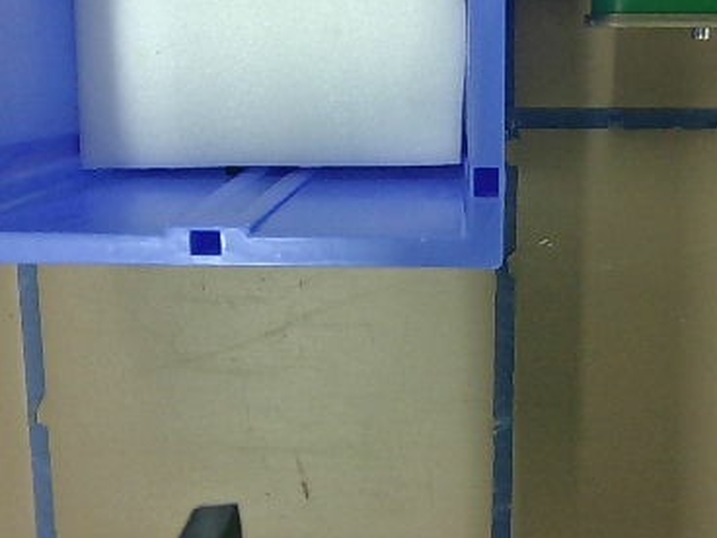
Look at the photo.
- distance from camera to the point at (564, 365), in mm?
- The depth is 452 mm.
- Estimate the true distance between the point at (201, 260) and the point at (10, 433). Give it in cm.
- ~24.6 cm
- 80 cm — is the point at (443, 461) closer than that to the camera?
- Yes
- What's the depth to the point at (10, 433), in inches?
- It's roughly 19.7 in from the lens.
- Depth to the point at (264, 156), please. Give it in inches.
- Somewhere near 16.0 in.
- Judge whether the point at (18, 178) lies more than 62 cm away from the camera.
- No
